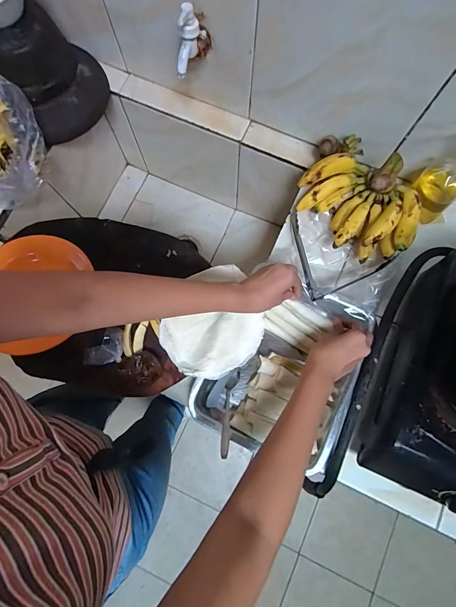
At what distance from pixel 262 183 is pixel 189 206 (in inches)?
10.06

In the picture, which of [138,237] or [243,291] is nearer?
[243,291]

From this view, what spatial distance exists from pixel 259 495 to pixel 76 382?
1.179ft

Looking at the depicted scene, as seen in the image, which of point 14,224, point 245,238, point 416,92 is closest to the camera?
point 416,92

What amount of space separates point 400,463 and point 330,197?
46.8cm

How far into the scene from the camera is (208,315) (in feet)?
1.836

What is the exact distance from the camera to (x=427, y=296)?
532 mm

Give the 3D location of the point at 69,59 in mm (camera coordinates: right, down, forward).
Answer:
(-303, -468, 596)

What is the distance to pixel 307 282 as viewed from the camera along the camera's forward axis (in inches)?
22.08

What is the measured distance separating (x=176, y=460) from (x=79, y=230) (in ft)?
3.315

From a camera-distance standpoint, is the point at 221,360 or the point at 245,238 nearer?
the point at 221,360

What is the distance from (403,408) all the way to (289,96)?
1.885 ft

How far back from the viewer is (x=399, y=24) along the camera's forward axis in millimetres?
417

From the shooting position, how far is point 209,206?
3.063 feet

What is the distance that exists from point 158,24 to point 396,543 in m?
1.744

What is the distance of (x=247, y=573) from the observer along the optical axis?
271 millimetres

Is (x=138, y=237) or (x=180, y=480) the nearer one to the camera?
(x=138, y=237)

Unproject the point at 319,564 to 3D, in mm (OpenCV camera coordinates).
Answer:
(346, 988, 1174)

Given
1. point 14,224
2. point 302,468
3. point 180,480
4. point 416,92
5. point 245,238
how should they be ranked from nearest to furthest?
point 302,468 → point 416,92 → point 14,224 → point 245,238 → point 180,480

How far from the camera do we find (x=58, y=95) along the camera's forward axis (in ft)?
1.981

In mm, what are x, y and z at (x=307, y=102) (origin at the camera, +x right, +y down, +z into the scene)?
(148, -376, 581)

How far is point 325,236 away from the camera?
0.609 m

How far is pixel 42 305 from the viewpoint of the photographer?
310 mm
